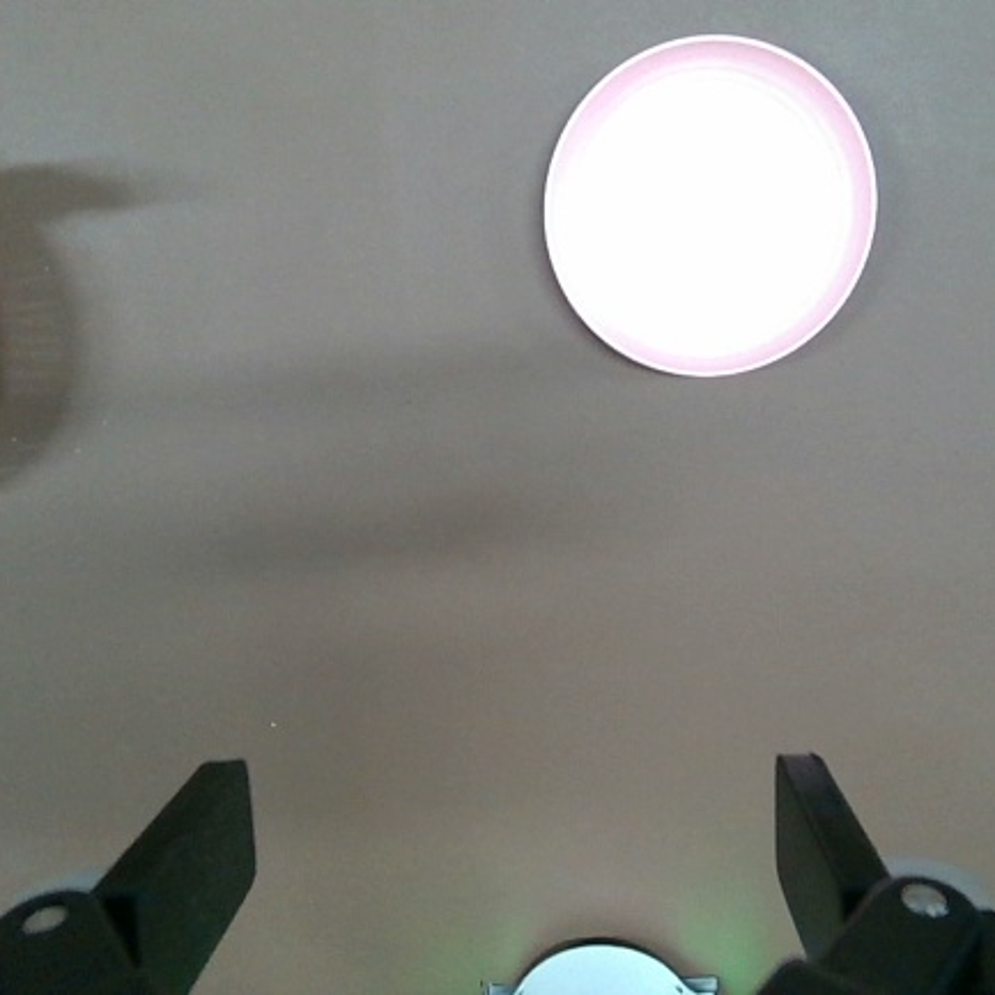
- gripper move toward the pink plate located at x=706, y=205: right 9.5 cm, then up 16.2 cm, then forward 39.7 cm
